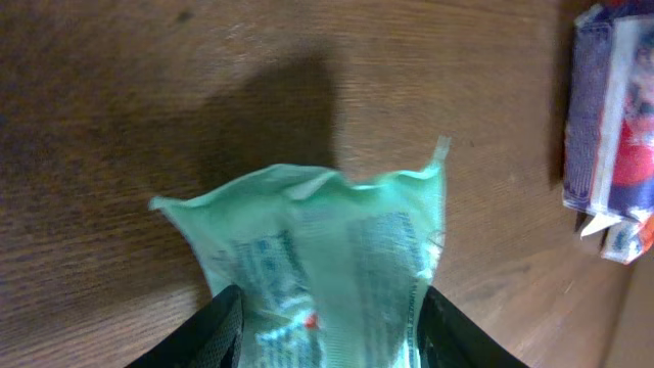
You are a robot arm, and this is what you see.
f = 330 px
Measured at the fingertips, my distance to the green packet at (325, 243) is 0.7 in.
